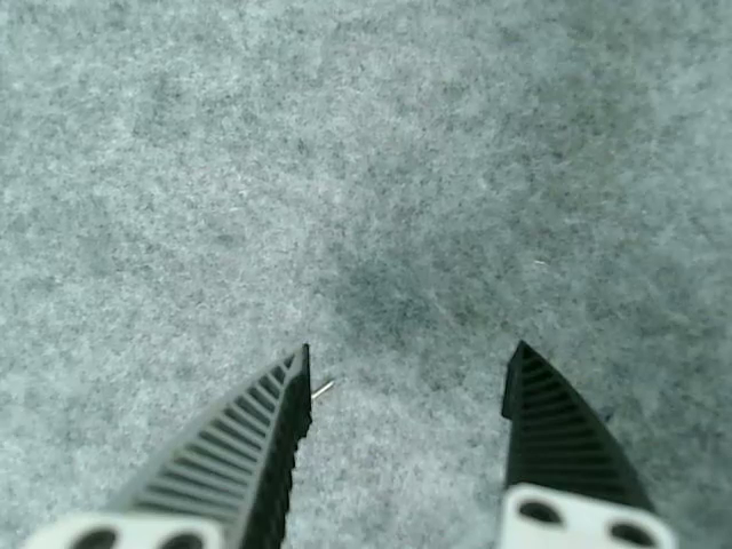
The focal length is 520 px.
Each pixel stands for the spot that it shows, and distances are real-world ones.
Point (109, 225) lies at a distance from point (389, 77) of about 92 millimetres.
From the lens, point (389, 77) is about 148 millimetres away.
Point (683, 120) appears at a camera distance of 148 millimetres.
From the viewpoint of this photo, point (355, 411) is 155 millimetres away.
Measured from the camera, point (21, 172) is 151 millimetres away.
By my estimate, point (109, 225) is 152 millimetres from the camera.
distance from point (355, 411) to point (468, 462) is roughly 37 millimetres
